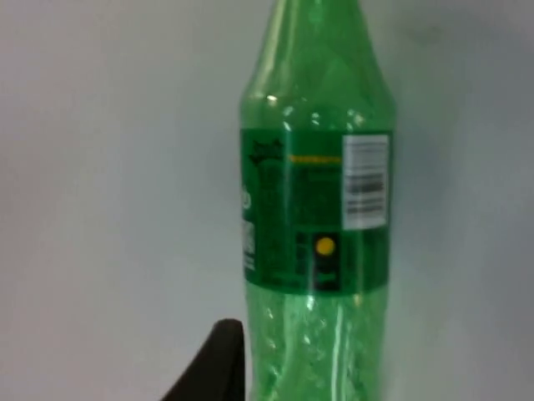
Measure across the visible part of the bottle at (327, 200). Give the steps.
Real span ~ 5.8 cm
Edges: (242, 200), (390, 200)
Apparent span = 390 - 242 = 148 px
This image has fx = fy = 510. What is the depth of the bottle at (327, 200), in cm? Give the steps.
Distance = focal length * real span / apparent span = 510 * 5.8 / 148 = 20.0 cm
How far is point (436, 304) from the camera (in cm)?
24.4
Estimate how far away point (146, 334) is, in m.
0.265
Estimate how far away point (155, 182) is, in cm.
25.1
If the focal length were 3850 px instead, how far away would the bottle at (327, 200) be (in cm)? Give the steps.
Distance = focal length * real span / apparent span = 3850 * 5.8 / 148 = 150.9 cm
